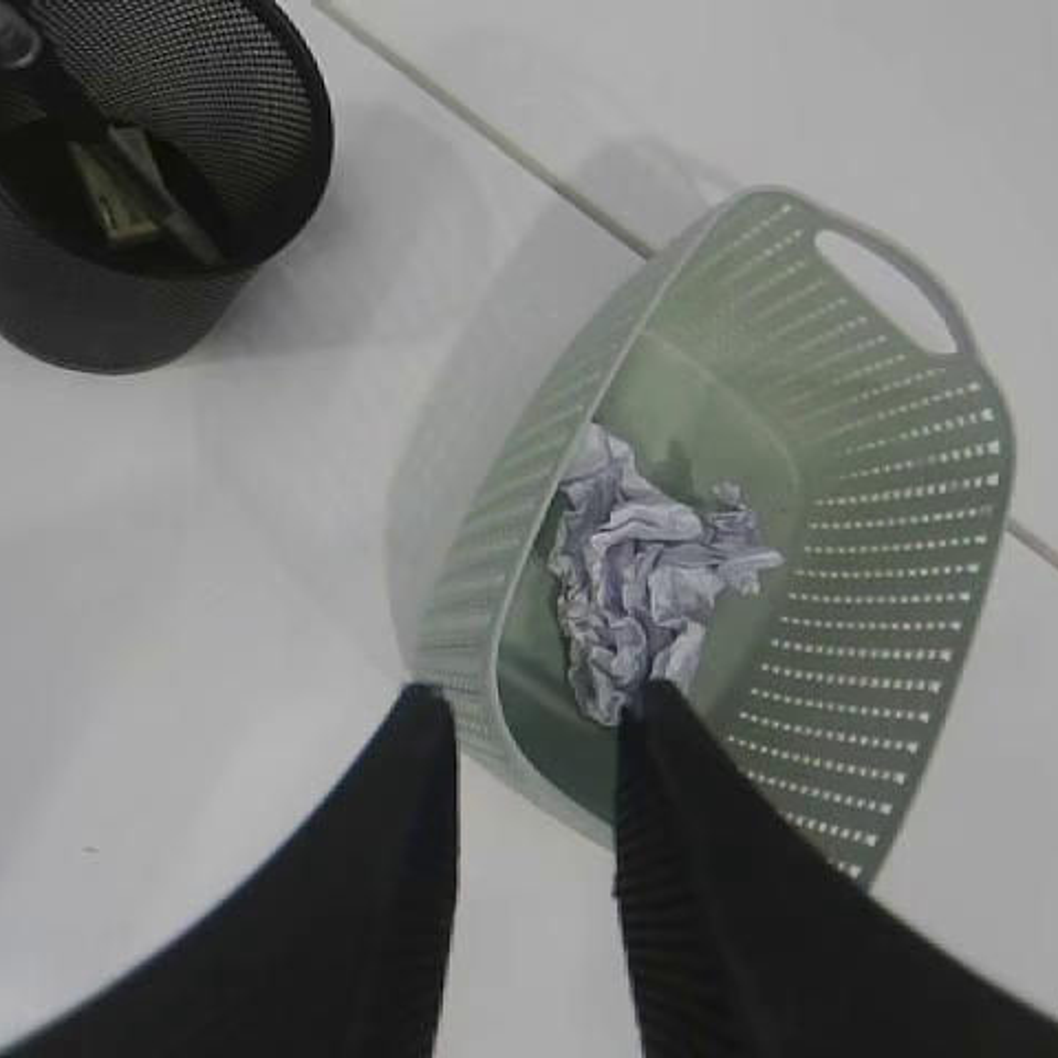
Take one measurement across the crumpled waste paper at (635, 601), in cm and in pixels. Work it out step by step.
Real size ≈ 7.9 cm
Endpoints: (585, 714), (680, 503)
Size in pixels = √((680 - 585)² + (714 - 503)²) = 231 px
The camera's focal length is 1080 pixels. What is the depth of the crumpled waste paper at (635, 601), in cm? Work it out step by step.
Depth = focal length · real size / size in pixels = 1080 · 7.9 / 231 = 36.9 cm
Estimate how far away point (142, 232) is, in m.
0.326
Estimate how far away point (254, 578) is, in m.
0.342
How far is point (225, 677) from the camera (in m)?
0.333
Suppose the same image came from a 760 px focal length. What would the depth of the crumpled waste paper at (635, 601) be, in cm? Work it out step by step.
Depth = focal length · real size / size in pixels = 760 · 7.9 / 231 = 26.0 cm
